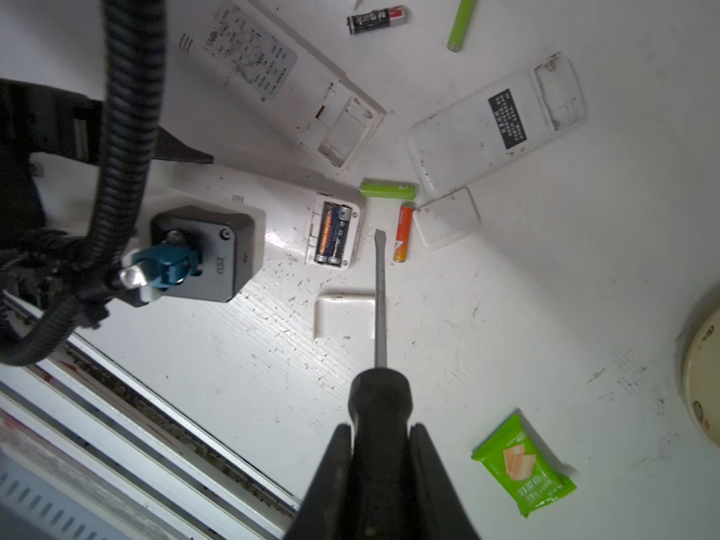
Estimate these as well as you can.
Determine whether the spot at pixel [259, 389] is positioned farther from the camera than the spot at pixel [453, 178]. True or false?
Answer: true
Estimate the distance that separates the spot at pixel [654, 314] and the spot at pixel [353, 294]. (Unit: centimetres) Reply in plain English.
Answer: Around 26.6 centimetres.
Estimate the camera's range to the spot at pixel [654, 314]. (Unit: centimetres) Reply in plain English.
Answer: 25.0 centimetres, roughly.
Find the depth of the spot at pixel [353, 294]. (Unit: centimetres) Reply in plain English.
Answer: 25.7 centimetres or so.
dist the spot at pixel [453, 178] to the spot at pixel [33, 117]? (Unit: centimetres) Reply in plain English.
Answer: I'd say 22.6 centimetres.
